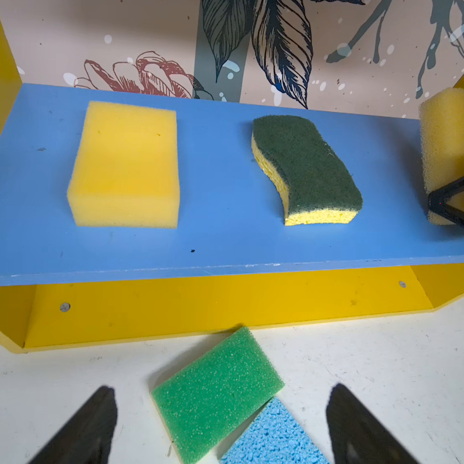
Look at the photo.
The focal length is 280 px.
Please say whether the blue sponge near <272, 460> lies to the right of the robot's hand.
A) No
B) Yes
B) Yes
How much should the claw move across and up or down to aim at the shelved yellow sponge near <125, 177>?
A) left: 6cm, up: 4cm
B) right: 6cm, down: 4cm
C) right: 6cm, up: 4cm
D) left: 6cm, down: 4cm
A) left: 6cm, up: 4cm
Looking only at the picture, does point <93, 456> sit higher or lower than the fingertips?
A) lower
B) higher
A) lower
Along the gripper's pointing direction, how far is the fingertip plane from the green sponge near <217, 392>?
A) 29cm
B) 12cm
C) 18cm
B) 12cm
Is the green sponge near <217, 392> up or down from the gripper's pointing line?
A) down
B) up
A) down
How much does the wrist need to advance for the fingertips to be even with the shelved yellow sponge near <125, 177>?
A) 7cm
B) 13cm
B) 13cm
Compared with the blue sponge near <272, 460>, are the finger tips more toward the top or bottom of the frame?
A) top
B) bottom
A) top
